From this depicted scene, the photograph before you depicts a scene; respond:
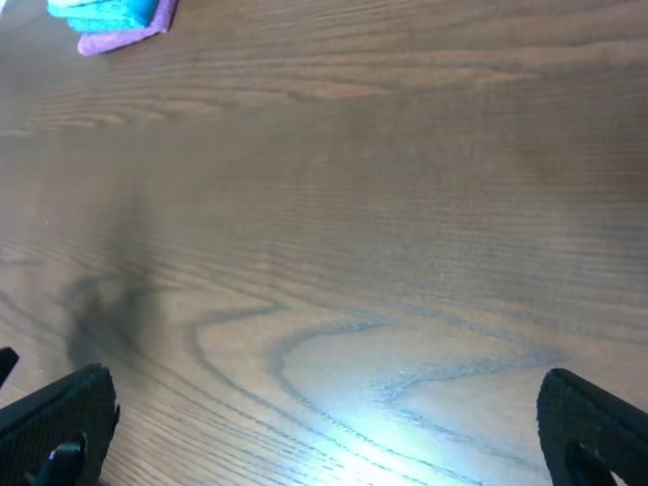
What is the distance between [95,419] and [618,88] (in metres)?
0.314

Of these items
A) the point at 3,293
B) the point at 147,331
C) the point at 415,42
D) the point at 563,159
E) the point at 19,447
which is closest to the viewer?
the point at 19,447

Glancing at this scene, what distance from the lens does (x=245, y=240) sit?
1.249 feet

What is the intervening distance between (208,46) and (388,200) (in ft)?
0.964

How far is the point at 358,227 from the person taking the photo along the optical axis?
0.329 metres

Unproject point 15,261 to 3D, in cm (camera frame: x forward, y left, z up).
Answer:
(56.7, 40.4, -2.4)

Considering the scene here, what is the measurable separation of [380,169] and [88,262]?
351mm

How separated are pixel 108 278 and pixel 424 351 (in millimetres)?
344

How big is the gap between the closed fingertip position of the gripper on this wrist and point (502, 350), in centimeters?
20.0

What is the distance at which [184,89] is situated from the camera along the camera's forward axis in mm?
476

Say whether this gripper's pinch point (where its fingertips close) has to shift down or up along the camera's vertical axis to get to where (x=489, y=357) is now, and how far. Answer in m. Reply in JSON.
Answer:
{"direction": "down", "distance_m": 0.034}

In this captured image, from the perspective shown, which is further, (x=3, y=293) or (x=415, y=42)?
(x=3, y=293)

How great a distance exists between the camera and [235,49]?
450 millimetres

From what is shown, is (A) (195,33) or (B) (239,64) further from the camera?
(A) (195,33)

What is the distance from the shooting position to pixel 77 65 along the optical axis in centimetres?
61.6

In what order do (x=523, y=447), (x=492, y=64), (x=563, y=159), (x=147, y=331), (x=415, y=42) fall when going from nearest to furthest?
1. (x=523, y=447)
2. (x=563, y=159)
3. (x=492, y=64)
4. (x=415, y=42)
5. (x=147, y=331)

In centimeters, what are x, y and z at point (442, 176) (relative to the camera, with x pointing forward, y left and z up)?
(30.6, -8.3, 4.7)

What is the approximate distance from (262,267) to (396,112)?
0.537 feet

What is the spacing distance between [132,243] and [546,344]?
15.34 inches

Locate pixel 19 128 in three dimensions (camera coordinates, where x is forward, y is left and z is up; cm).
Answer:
(66.2, 46.6, 17.5)

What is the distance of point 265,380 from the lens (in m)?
0.337

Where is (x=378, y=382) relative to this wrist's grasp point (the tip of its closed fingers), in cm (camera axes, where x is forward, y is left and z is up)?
(19.9, -3.7, -5.9)

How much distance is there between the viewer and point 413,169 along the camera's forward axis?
0.318 metres

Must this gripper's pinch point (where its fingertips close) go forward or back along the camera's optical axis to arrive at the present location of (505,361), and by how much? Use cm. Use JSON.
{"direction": "forward", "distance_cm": 16.4}

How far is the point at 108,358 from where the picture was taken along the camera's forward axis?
431 millimetres

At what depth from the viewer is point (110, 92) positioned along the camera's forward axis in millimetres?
552
